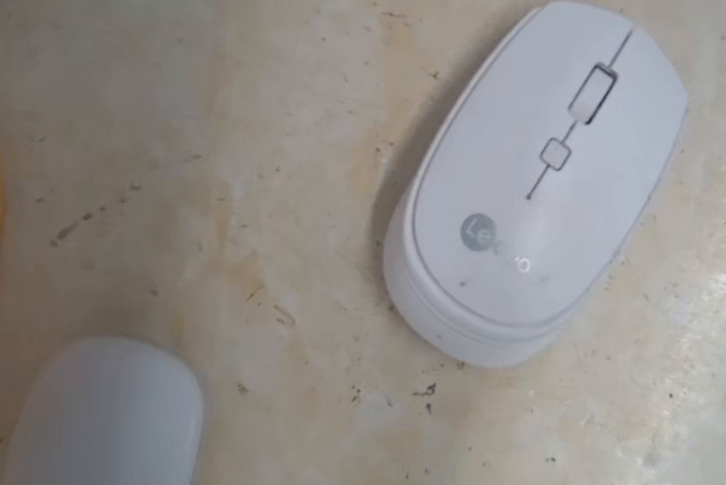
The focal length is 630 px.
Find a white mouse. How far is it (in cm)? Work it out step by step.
Pixel: (546, 159)
Endpoints: (436, 345), (631, 22)
Apparent size = sqrt((631 - 436)**2 + (345 - 22)**2) = 377 px
Actual size ~ 9.8 cm
Distance = focal length * actual size / apparent size = 630 * 9.8 / 377 = 16.4 cm
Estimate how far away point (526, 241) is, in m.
0.17
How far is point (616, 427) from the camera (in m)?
0.19
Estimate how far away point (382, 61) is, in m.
0.19
